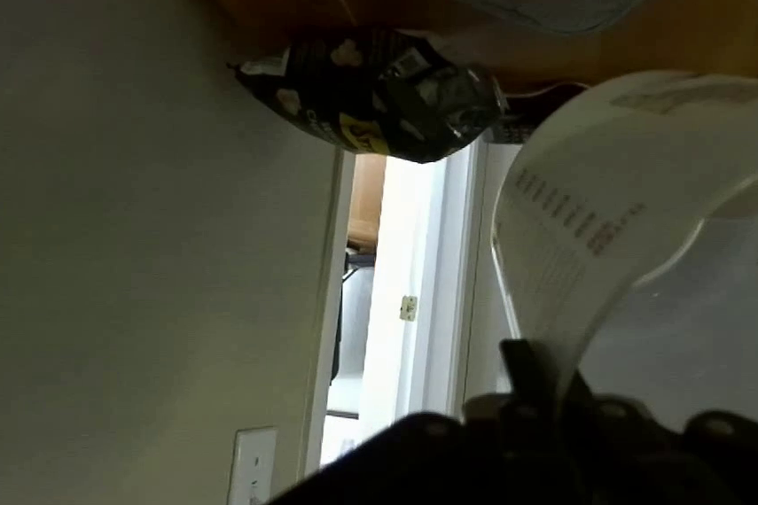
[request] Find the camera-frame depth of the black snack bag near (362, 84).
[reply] 40.3 cm
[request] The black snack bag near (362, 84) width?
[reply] 8.2 cm
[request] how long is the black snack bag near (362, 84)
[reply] 15.9 cm
